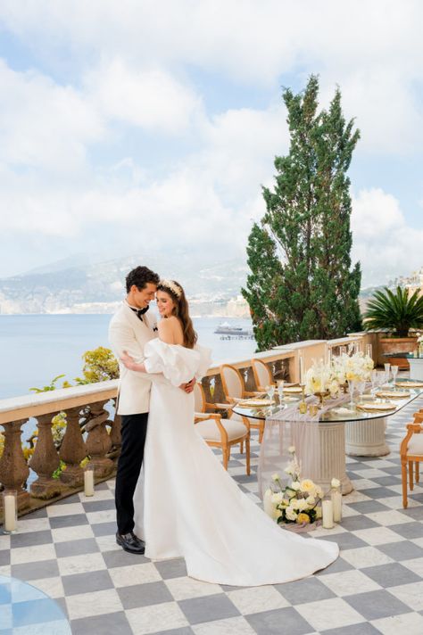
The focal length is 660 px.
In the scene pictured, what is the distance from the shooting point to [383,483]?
4879 mm

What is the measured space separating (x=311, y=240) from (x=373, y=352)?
2541 mm

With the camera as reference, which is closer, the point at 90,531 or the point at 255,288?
the point at 90,531

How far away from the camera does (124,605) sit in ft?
9.62

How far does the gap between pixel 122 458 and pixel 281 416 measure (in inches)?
45.9

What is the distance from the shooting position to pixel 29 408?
420 cm

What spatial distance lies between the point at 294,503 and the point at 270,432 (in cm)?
51

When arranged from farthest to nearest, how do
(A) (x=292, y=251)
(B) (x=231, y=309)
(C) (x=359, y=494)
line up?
(B) (x=231, y=309), (A) (x=292, y=251), (C) (x=359, y=494)

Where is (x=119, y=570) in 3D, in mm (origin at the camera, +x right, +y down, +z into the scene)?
(-470, 1288, 3334)

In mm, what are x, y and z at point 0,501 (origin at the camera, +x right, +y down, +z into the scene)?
(-1321, 1154, 4102)

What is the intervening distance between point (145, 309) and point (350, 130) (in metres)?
10.6

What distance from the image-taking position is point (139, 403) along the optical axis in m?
3.59

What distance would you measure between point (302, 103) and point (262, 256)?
3163 mm

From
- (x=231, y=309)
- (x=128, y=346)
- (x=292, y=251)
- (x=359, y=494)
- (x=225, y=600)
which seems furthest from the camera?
(x=231, y=309)

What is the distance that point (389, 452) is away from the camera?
5840mm

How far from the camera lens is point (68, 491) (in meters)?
4.67

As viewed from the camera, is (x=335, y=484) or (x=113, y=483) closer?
(x=335, y=484)

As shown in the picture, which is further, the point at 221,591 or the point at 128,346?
the point at 128,346

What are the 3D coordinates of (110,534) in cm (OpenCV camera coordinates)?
(-60, 128, 386)

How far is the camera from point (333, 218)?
1307cm

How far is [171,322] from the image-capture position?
11.5 ft

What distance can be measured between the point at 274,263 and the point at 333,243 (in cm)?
125

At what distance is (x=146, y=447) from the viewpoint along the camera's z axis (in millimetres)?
3584
